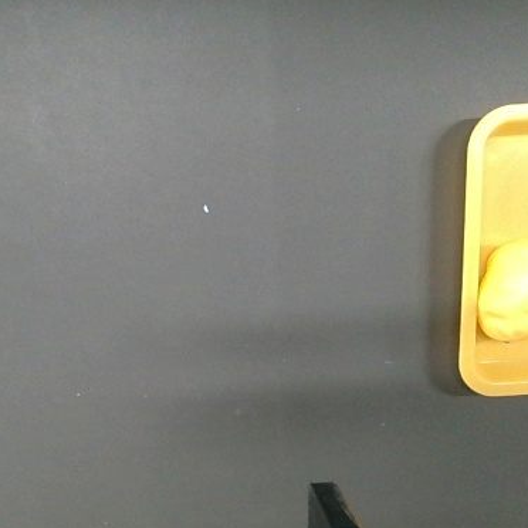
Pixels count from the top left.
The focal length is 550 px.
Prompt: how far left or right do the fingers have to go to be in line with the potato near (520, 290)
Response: 0.300m to the right.

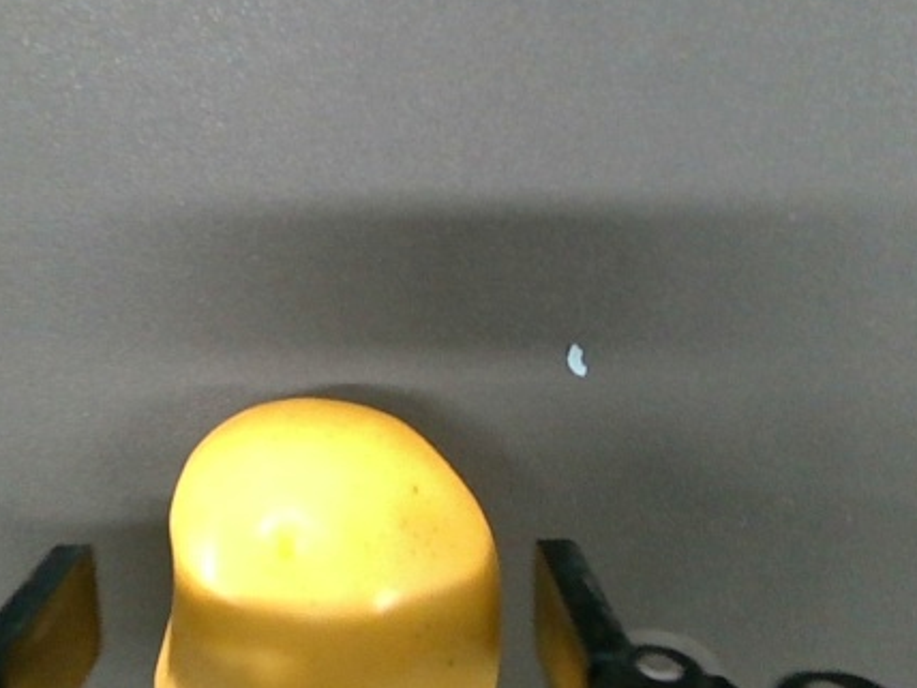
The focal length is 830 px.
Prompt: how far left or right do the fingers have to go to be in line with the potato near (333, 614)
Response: 0.004m to the right.

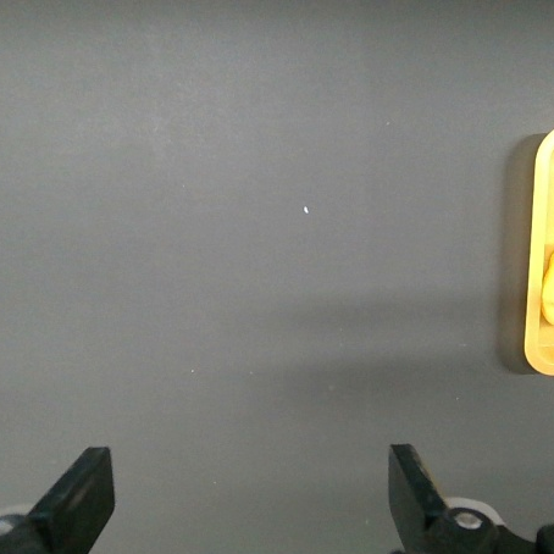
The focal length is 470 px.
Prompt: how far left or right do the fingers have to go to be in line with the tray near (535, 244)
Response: 0.269m to the right.

